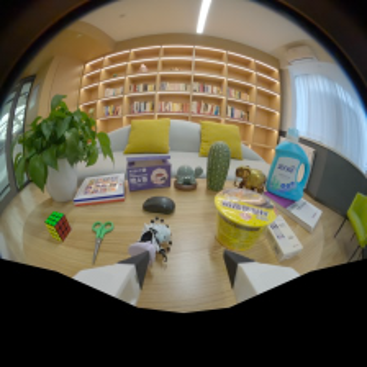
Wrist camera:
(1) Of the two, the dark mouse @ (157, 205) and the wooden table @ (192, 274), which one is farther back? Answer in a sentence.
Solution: Of the dark mouse @ (157, 205) and the wooden table @ (192, 274), the one with the larger depth is the dark mouse.
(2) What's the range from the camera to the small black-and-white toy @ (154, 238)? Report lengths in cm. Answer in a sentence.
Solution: The small black-and-white toy @ (154, 238) sits 24.7 centimetres from the camera.
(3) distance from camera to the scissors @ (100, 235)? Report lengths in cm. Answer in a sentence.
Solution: The z-distance from the camera to the scissors @ (100, 235) is 28.6 centimetres.
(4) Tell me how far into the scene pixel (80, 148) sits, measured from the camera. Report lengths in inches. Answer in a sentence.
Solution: The z-distance from the camera to pixel (80, 148) is 13.7 inches.
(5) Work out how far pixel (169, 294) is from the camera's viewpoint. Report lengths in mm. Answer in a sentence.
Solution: The z-distance from the camera to pixel (169, 294) is 187 millimetres.
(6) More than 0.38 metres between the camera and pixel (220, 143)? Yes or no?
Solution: yes
